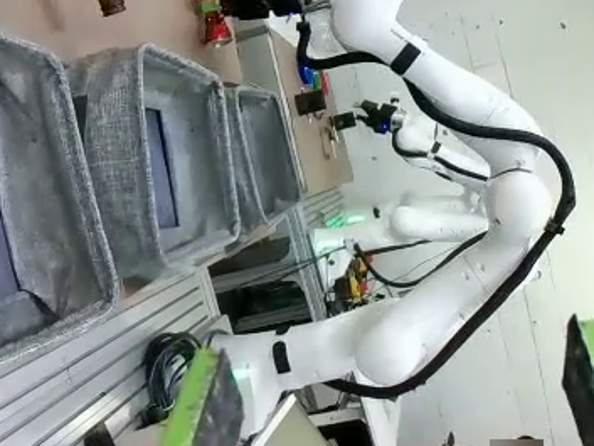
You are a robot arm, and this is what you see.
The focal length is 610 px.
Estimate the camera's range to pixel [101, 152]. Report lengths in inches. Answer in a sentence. Looking through the camera, pixel [101, 152] is about 21.6 in away.
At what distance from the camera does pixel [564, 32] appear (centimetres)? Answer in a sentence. Pixel [564, 32] is at a depth of 313.1 cm.
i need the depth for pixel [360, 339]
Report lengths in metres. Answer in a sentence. In this image, the depth of pixel [360, 339] is roughly 1.021 m.
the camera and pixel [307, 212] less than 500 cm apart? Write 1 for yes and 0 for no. 1
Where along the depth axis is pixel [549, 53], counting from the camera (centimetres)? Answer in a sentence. Pixel [549, 53] sits 317.2 cm from the camera.
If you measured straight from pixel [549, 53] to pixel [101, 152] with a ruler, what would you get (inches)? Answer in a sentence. The distance of pixel [549, 53] from pixel [101, 152] is about 126.2 in.
